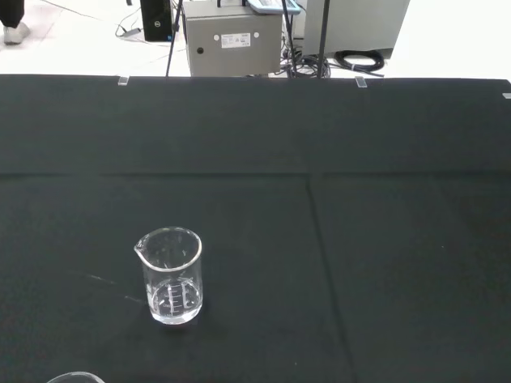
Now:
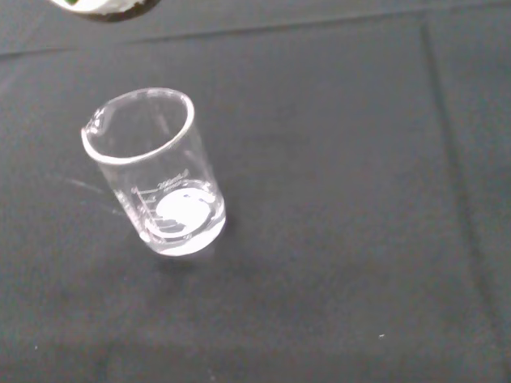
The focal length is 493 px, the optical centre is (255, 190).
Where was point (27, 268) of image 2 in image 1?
[73, 335]
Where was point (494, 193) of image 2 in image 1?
[347, 287]
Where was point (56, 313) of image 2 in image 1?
[101, 362]
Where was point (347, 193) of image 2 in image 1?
[271, 286]
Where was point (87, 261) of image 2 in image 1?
[115, 329]
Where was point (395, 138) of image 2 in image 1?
[295, 254]
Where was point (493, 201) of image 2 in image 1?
[347, 291]
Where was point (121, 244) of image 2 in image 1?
[136, 318]
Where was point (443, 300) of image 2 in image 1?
[324, 345]
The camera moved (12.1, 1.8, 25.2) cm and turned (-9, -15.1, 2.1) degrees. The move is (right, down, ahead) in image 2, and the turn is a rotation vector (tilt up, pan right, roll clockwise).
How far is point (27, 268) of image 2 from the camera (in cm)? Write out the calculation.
In image 1: (73, 335)
Lens distortion: small
Without the rotation = (73, 335) rotated by (9, 15.1, -2.1) degrees = (218, 252)
Parallax in x = 218 - 27 = 191 px
Pixels from centre = 218 - 255 = -37 px
Depth = (focal length × move right - pixels from centre × move ahead) / parallax = (493 × 12.1 - (-37) × 25.2) / 191 = (5965.3 - (-932.4)) / 191 = 6897.7 / 191 = 36.1 cm
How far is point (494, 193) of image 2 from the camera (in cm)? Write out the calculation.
In image 1: (347, 287)
Lens distortion: small
Without the rotation = (347, 287) rotated by (9, 15.1, -2.1) degrees = (491, 207)
Parallax in y = 207 - 193 = 14 px
Pixels from centre = 207 - 190 = 17 px
Depth = (focal length × move down - pixels from centre × move ahead) / parallax = (493 × 1.8 - 17 × 25.2) / 14 = (887.4 - 428.4) / 14 = 459 / 14 = 32.8 cm
